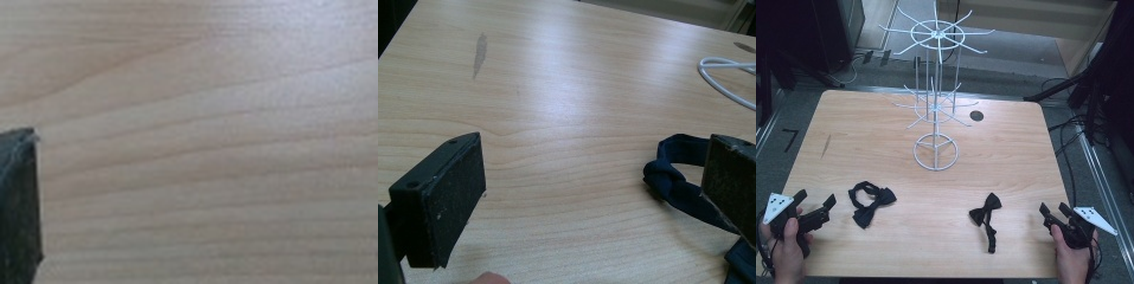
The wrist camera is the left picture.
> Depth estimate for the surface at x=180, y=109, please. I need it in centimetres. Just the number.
17.0
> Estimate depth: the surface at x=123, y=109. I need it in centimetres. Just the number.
17.2
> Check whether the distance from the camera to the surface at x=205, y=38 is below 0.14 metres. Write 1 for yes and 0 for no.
0
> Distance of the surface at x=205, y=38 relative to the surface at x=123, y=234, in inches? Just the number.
2.8
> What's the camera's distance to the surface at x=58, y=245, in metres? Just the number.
0.145
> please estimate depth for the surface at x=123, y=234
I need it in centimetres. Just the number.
14.5
